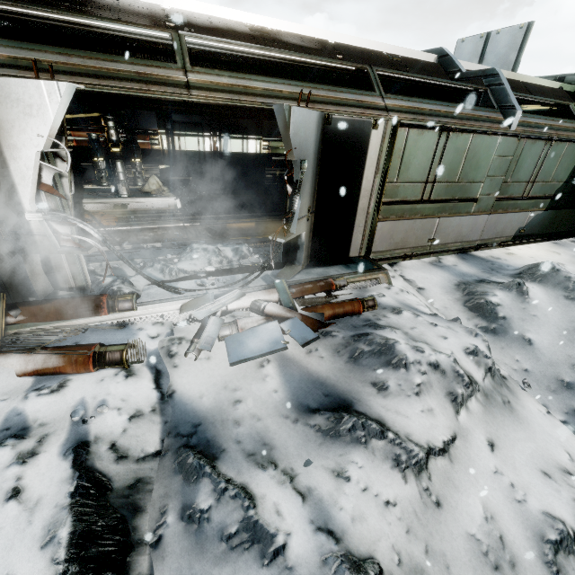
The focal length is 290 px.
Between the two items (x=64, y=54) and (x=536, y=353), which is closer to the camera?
(x=64, y=54)

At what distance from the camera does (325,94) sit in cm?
502

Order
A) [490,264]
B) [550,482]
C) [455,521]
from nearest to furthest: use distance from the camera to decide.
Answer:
[455,521]
[550,482]
[490,264]

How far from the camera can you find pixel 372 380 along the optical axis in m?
3.54

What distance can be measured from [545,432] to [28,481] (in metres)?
5.56

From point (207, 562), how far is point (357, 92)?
678 cm

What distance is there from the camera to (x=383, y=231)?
6293 mm

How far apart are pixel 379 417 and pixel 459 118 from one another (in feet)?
21.4

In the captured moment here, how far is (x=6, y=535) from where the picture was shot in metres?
1.88

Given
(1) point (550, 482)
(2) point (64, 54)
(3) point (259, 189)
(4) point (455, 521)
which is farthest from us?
(3) point (259, 189)

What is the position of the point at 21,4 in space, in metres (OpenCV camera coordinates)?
(-3.38, -3.58, 3.64)

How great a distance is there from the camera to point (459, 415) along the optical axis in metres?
3.33

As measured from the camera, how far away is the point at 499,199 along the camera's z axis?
7.34 metres

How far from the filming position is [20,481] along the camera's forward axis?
7.14 ft

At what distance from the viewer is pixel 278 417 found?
3215mm

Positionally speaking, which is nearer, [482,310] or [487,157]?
[482,310]

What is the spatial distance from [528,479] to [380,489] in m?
1.80

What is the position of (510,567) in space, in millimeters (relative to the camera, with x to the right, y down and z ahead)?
(1954, 2449, 2516)

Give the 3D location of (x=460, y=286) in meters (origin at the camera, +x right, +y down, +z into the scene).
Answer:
(3.69, -0.03, 6.13)

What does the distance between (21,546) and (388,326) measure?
4114 millimetres

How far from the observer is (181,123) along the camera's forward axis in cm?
1094

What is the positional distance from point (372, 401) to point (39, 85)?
15.8 feet

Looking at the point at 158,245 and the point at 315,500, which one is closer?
the point at 315,500
